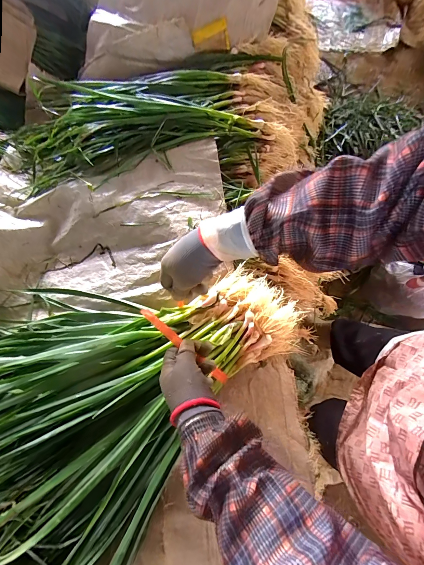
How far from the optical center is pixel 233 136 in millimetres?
647

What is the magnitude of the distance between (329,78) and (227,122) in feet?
4.555

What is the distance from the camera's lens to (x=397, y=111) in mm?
1386

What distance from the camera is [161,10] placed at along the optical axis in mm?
721

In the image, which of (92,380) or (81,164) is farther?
(81,164)

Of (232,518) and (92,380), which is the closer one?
(232,518)

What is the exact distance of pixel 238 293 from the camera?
500 mm

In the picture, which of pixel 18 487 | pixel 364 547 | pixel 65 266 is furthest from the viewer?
pixel 65 266

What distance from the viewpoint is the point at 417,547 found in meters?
0.375

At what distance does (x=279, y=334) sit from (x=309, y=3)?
7.428ft

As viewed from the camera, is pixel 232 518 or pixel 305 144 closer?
pixel 232 518

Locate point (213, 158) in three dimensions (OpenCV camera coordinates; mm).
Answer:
(4, -278, 607)

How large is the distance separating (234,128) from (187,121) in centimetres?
11.2

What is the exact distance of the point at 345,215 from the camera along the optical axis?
270mm

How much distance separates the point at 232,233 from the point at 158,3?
0.808 meters

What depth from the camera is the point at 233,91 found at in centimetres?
65.7

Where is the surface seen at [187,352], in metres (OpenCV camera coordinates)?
(-0.033, 0.096, 0.375)

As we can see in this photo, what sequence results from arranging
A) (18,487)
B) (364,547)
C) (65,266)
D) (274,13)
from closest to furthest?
1. (364,547)
2. (18,487)
3. (65,266)
4. (274,13)

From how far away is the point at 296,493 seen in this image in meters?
0.261

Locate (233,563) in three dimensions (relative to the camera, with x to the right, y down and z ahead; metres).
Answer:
(0.018, 0.239, 0.231)

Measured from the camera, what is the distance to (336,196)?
10.66 inches

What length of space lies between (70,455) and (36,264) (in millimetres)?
397

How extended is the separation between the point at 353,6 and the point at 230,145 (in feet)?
6.414
